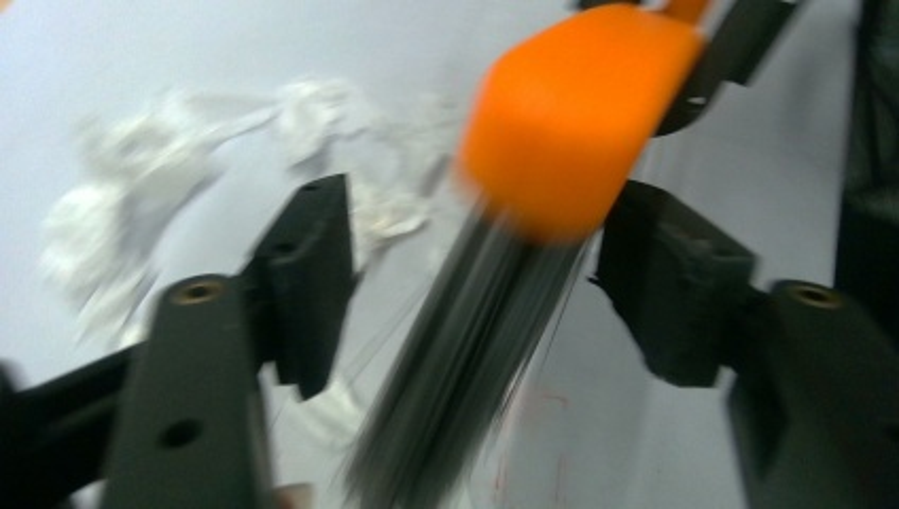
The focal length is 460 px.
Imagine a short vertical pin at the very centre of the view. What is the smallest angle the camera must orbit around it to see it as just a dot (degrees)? 23
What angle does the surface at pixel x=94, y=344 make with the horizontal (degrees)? 0
